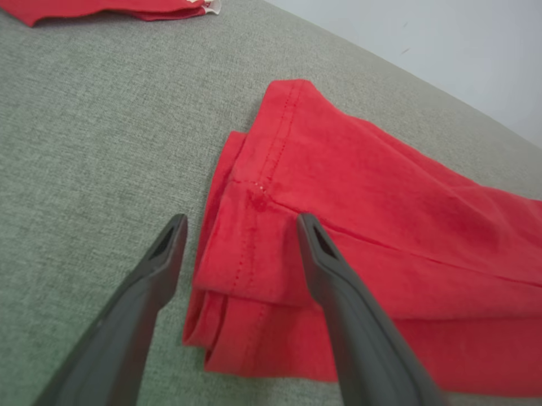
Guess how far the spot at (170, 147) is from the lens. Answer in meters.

about 0.122m

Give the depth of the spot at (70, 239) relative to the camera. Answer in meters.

about 0.088m

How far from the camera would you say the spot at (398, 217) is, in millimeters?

about 142mm

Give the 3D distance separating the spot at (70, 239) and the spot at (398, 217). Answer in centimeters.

about 14.5cm

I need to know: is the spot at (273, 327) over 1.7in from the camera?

yes

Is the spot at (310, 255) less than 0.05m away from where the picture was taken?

no

